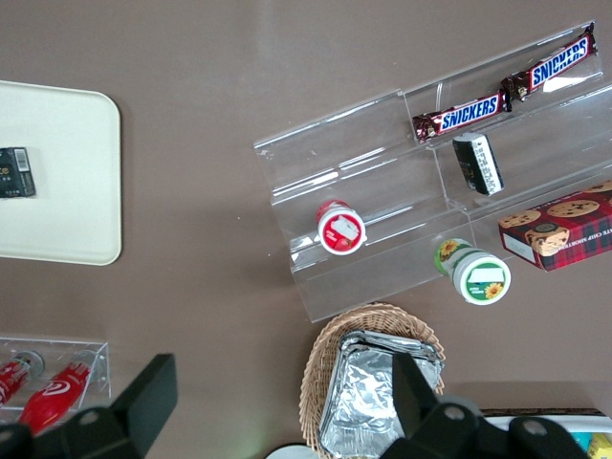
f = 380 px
Checking: how far is the surface at <325, 143> from my camera right now? Answer: 55.9 centimetres
Checking: how far is the surface at <431, 23> from my camera right now? Answer: 53.2 centimetres
Checking: how far is the surface at <378, 290> from my camera right now? Answer: 50.2 centimetres
Checking: how far is the surface at <472, 116> from my camera right now? Answer: 49.1 centimetres
Checking: how far is the surface at <253, 361> from my camera right now? Answer: 65.0 centimetres
Checking: how far is the surface at <446, 76> from my camera right now? Answer: 54.6 centimetres
